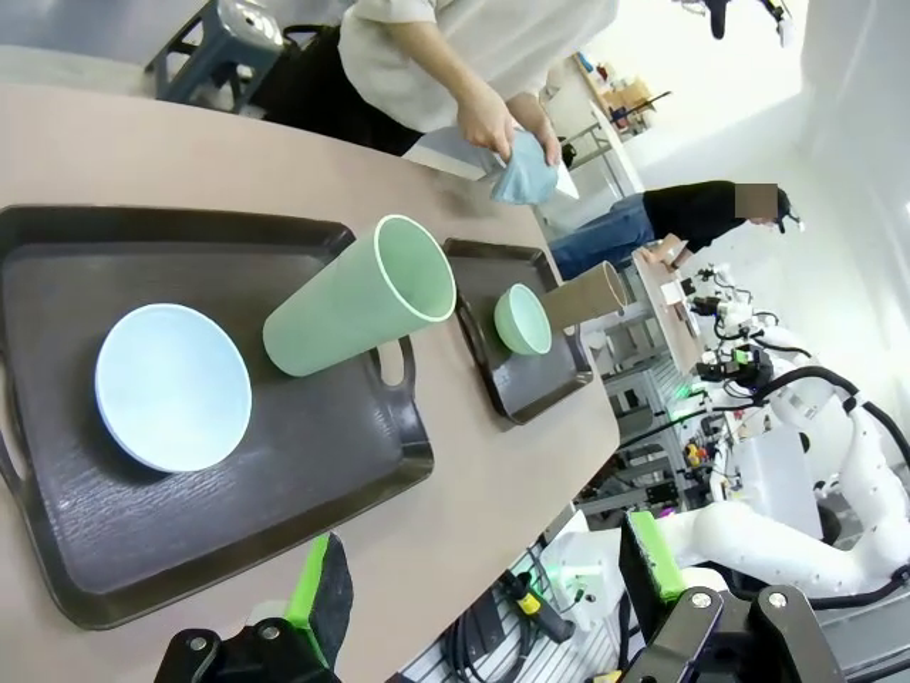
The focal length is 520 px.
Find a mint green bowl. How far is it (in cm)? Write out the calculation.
Position in the image: (519, 316)
Endpoints: (506, 292), (537, 353)
Apparent span = √((537 − 506)² + (353 − 292)²) = 68 px
Real span ≈ 10.6 cm
Distance from the camera = focal length × real span ÷ apparent span = 520 × 10.6 ÷ 68 = 81.1 cm
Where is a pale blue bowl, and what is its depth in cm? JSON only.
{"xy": [172, 377], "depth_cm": 32.5}
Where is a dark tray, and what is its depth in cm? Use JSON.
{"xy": [131, 537], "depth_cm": 28.7}
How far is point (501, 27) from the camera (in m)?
0.747
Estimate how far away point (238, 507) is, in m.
0.376
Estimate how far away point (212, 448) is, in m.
0.330
